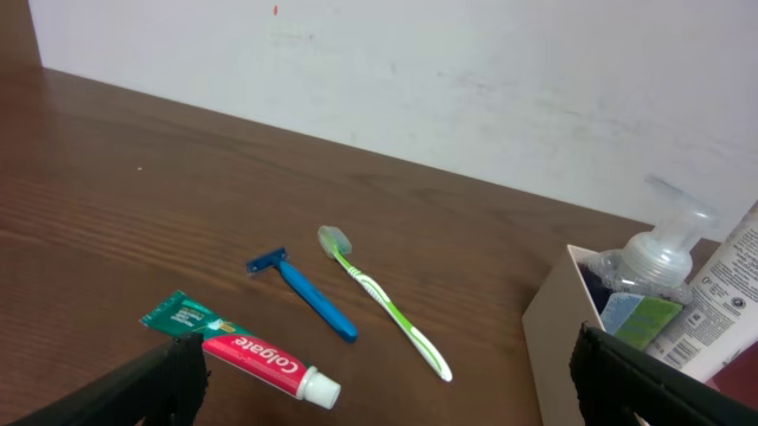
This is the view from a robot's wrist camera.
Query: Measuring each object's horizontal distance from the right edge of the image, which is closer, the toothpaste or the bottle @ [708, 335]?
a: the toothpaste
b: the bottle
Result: b
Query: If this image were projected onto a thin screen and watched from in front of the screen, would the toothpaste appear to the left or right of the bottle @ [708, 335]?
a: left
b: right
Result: a
